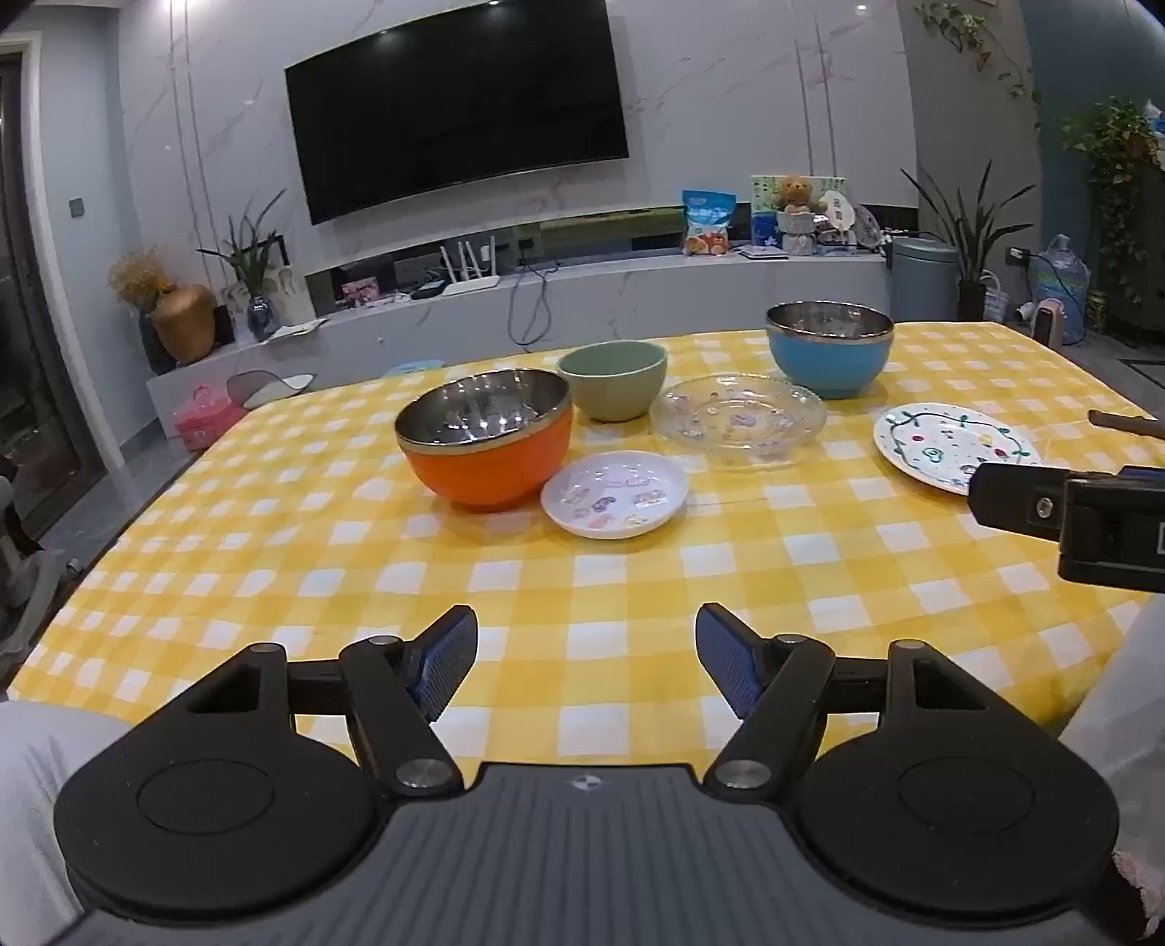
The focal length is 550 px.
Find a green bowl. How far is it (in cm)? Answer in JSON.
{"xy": [613, 380], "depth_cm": 42.7}
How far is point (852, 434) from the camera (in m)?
0.41
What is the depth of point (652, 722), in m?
0.22
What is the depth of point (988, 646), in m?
0.21
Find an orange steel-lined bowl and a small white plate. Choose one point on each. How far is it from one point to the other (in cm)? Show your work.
Orange steel-lined bowl: at (485, 448), depth ≈ 32.1 cm
Small white plate: at (615, 493), depth ≈ 37.2 cm
Gap across the image ≈ 8.5 cm
Depth gap = 37.2 − 32.1 = 5.1 cm
Distance = √(gap across the image² + depth gap²) = √(8.5² + 5.1²) = 9.9 cm
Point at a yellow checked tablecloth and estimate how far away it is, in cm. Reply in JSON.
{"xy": [582, 582], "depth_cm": 30.4}
